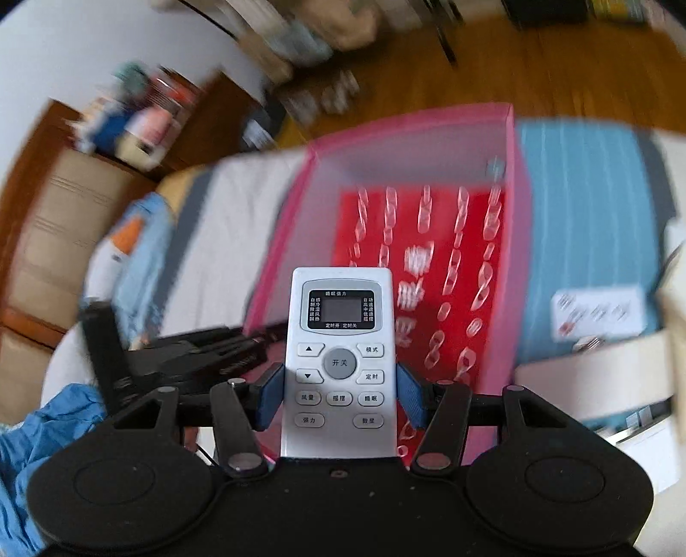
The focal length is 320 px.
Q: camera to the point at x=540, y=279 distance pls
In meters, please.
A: 0.195
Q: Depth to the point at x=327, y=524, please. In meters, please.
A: 0.042
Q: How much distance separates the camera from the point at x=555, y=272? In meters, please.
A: 0.188
